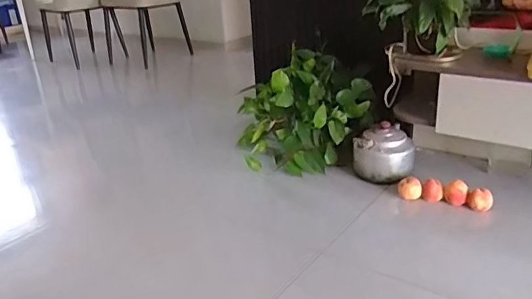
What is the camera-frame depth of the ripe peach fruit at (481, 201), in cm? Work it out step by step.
Edges: (466, 199), (493, 199)
Actual span across the view ≈ 7.8 cm
Apparent span = 493 - 466 = 27 px
Focal length ≈ 500 px
Distance from the camera = focal length × actual span / apparent span = 500 × 7.8 / 27 = 144.4 cm
